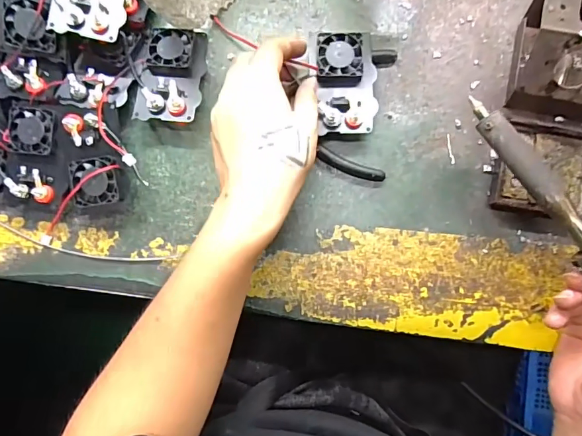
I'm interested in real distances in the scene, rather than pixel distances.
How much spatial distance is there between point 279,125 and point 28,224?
27.5 cm

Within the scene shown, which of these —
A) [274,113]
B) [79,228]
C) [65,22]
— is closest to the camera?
[274,113]

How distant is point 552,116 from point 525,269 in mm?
129

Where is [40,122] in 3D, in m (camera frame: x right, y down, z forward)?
(-0.219, -0.084, 0.379)

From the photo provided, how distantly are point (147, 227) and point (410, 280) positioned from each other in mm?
245

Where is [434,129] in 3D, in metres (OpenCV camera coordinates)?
(0.128, -0.079, 0.380)

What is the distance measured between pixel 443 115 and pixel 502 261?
13.9cm

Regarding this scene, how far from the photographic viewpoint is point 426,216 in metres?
0.374

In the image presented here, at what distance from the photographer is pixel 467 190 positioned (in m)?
0.372

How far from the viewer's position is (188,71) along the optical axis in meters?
0.388

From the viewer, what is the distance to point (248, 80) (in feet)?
1.019

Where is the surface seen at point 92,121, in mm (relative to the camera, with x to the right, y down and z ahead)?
(-168, -82, 367)

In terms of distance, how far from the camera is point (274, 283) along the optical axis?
38.2 centimetres

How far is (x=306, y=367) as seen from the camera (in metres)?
0.470

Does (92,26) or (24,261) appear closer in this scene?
(92,26)

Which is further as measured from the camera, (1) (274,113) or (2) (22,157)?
(2) (22,157)

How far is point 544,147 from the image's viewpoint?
35.1 centimetres

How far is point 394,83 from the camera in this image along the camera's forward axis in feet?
1.268

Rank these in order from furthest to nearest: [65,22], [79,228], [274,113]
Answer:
[79,228] > [65,22] > [274,113]

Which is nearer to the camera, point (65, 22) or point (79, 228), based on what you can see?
point (65, 22)

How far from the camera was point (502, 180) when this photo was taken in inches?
13.95

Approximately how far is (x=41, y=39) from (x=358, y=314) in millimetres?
367

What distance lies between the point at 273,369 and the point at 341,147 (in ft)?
0.751
